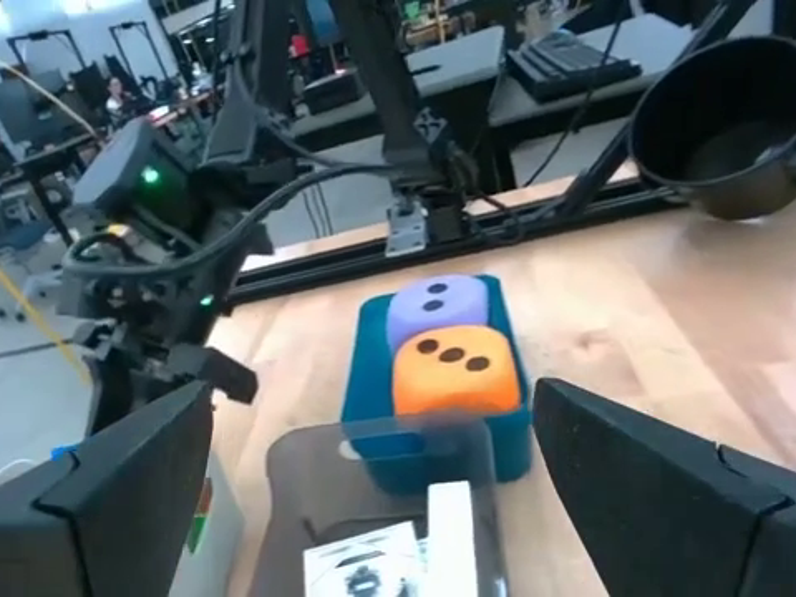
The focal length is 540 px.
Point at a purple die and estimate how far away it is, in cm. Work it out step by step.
Position in the image: (441, 300)
Opposite edges: (387, 322), (487, 291)
Size in pixels = sqrt((487 - 387)^2 + (322 - 291)^2) = 105 px
Physical size: about 8.2 cm
Distance from the camera = focal length * physical size / size in pixels = 540 * 8.2 / 105 = 42.2 cm
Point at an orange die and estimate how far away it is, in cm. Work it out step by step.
Position in the image: (453, 365)
Opposite edges: (393, 369), (514, 369)
Size in pixels = 514 - 393 = 121 px
Physical size: about 7.9 cm
Distance from the camera = focal length * physical size / size in pixels = 540 * 7.9 / 121 = 35.3 cm
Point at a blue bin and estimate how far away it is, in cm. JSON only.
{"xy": [368, 395], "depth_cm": 38.2}
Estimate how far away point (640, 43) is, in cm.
92.9
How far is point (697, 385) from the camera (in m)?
0.38
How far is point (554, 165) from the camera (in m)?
0.84
